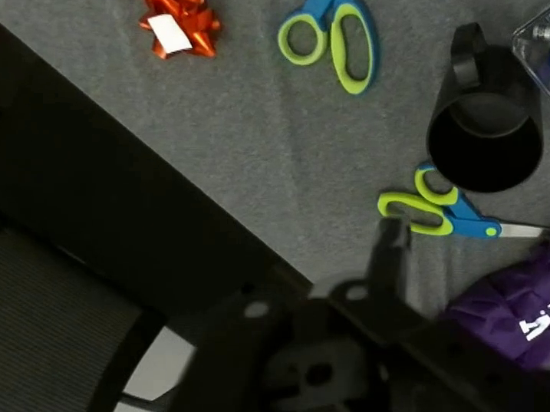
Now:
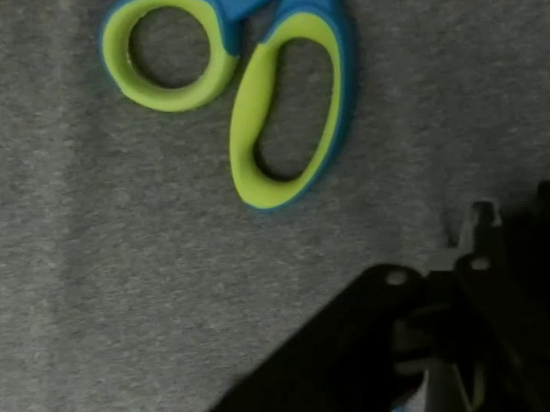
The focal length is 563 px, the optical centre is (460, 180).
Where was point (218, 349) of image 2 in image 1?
[368, 178]
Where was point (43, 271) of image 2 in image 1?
[284, 159]
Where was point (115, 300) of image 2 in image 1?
[317, 166]
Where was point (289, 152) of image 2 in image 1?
[360, 66]
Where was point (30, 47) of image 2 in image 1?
[254, 58]
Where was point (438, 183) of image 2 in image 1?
[427, 57]
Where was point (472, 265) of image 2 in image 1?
on the gripper
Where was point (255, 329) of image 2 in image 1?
[379, 161]
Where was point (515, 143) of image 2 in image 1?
[451, 26]
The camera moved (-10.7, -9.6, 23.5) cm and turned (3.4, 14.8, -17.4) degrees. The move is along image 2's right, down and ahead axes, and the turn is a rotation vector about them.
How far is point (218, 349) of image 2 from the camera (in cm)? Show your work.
Same point in image 1: (368, 178)
Lens distortion: small
With the camera's turn undone = (368, 178) rotated by (-3.4, -14.8, 17.4) degrees = (211, 159)
Shift in y = 159 − 349 = -190 px
Pixels from centre = 159 − 180 = -21 px
Depth = (focal length × move down − pixels from centre × move ahead) / shift = (563 × (-9.6) − (-21) × 23.5) / (-190) = (-5404.8 − (-493.5)) / (-190) = -4911.3 / (-190) = 25.8 cm
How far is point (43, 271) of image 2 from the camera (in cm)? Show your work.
Same point in image 1: (284, 159)
Lens distortion: small
With the camera's turn undone = (284, 159) rotated by (-3.4, -14.8, 17.4) degrees = (121, 110)
Shift in y = 110 − 271 = -161 px
Pixels from centre = 110 − 180 = -70 px
Depth = (focal length × move down − pixels from centre × move ahead) / shift = (563 × (-9.6) − (-70) × 23.5) / (-161) = (-5404.8 − (-1645)) / (-161) = -3759.8 / (-161) = 23.4 cm
